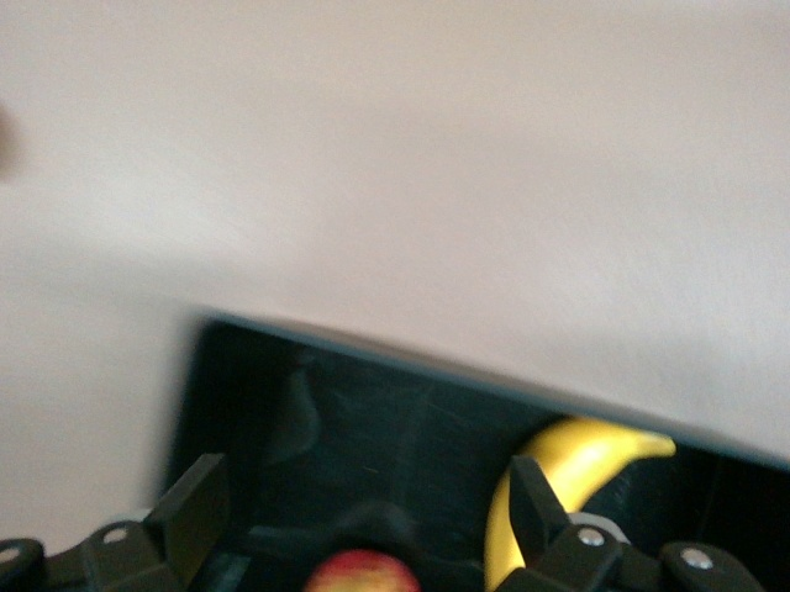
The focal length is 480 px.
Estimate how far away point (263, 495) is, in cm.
31.0
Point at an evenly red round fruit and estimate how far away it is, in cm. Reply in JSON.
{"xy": [361, 570], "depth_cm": 27.0}
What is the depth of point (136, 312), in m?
0.312
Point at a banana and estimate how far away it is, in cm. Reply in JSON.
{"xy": [580, 453], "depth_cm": 27.8}
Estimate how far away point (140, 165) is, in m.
0.307
